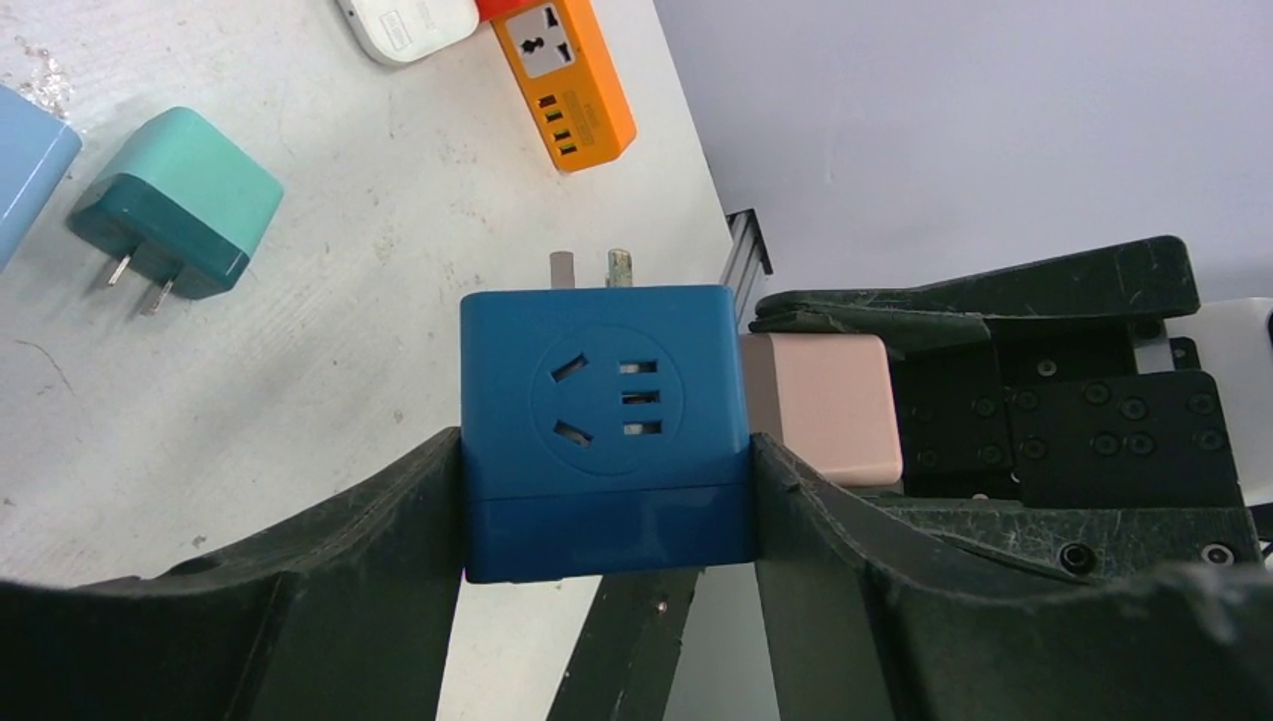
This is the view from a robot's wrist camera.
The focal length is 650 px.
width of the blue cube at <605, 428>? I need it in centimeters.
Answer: Approx. 5.6 centimeters
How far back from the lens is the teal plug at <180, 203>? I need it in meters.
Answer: Approx. 0.192 meters
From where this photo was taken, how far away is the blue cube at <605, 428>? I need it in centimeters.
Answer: Approx. 12.6 centimeters
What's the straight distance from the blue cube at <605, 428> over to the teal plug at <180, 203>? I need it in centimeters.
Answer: Approx. 15.8 centimeters
